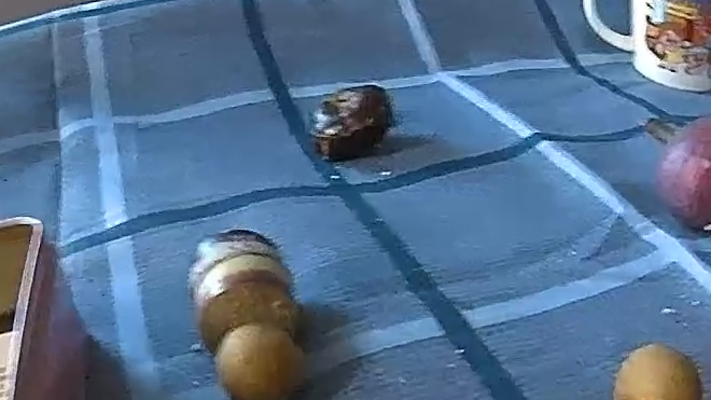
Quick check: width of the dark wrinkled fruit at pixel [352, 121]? 4.0 cm
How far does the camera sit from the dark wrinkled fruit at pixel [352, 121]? 31.7 cm
